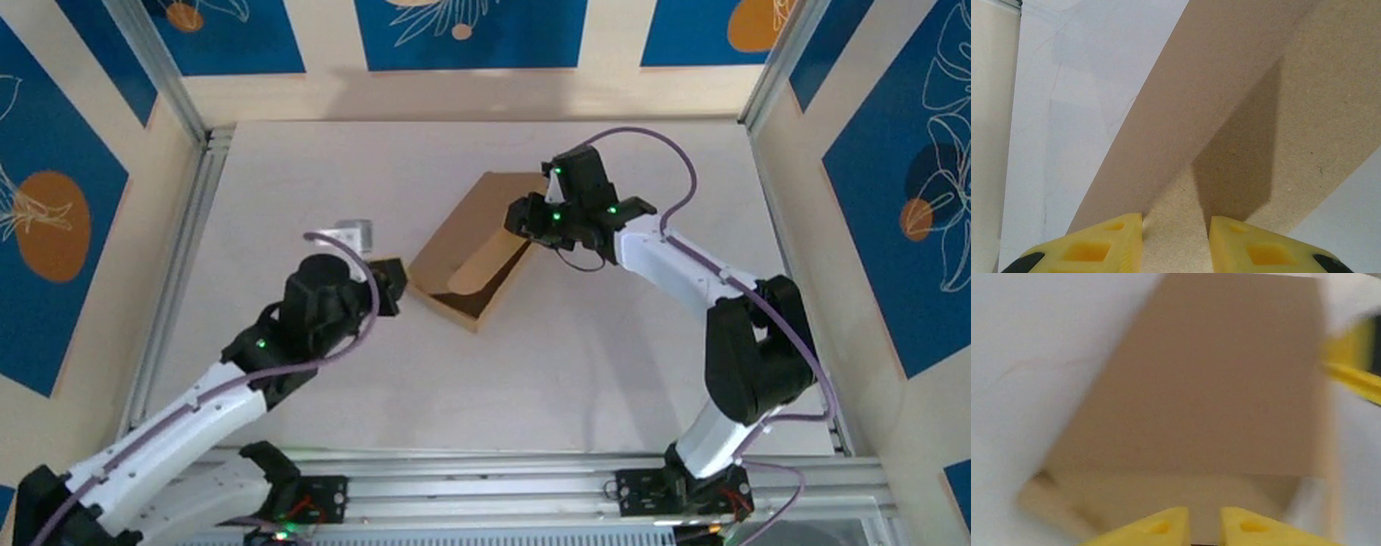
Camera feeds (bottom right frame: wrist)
How far is the fingertip position from the paper box at (1218,382)?
1) 17.2 centimeters
2) 5.1 centimeters
3) 31.8 centimeters
4) 9.4 centimeters
1
